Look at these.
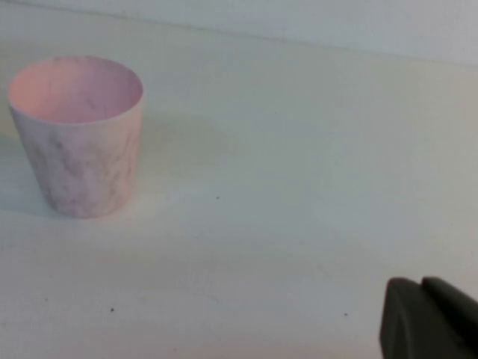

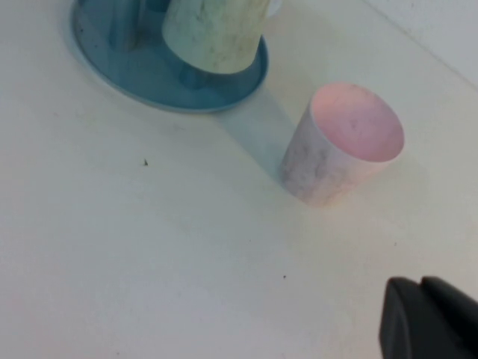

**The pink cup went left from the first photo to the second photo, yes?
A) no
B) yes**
A)

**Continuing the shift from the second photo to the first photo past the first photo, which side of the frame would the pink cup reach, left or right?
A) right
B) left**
B)

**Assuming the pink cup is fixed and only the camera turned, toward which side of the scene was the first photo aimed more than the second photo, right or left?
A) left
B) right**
B)

